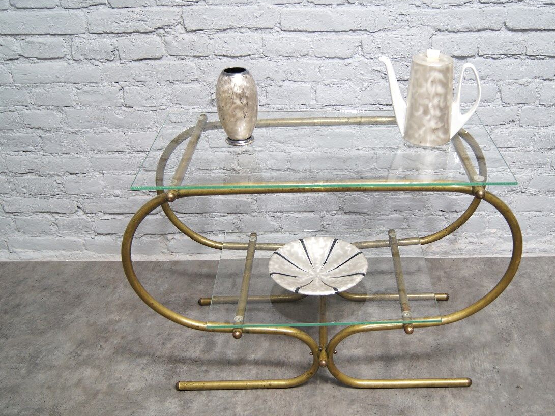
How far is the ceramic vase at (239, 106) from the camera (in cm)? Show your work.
Edge pixels: (234, 66), (240, 145)
True size ≈ 18.9 cm
Apparent size = √((240 - 234)² + (145 - 66)²) = 79 px
Focal length ≈ 630 px
Depth = focal length × true size / apparent size = 630 × 18.9 / 79 = 150.7 cm
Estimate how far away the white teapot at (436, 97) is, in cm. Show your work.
Edge pixels: (391, 97), (481, 97)
True size ≈ 21.3 cm
Apparent size = 481 - 391 = 90 px
Depth = focal length × true size / apparent size = 630 × 21.3 / 90 = 149.1 cm
